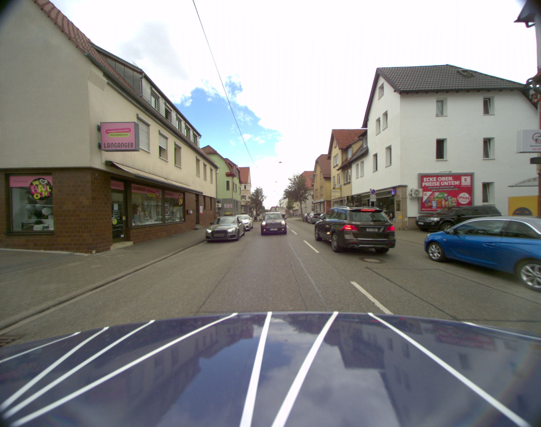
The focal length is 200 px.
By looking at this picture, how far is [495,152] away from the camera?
541 inches

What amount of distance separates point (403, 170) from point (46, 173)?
18.7 m

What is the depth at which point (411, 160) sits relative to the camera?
13798 millimetres

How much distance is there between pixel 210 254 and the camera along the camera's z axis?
315 inches

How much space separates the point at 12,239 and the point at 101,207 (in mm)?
3009

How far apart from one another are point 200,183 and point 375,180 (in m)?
15.5

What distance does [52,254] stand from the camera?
6.93 metres

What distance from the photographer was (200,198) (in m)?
17.6

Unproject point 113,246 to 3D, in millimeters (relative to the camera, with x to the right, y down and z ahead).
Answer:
(-6558, 1361, 8152)

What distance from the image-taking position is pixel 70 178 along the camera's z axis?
6.87 m

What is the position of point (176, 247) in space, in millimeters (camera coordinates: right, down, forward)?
(-4505, 1630, 9414)

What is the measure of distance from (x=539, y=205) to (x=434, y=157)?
8.15 metres

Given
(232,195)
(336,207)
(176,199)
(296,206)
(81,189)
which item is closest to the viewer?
(81,189)

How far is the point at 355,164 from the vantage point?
21.6 m

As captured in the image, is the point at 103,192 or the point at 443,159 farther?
the point at 443,159

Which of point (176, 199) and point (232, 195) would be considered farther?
point (232, 195)

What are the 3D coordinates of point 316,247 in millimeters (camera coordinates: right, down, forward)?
(2079, 1508, 8717)

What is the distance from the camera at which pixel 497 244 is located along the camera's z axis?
4.43 metres

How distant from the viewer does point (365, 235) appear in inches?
218

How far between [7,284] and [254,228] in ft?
53.4

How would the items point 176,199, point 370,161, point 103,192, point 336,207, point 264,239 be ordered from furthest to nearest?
point 336,207 → point 370,161 → point 176,199 → point 264,239 → point 103,192

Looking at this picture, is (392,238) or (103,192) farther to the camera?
(103,192)

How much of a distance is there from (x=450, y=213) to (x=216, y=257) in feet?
50.6
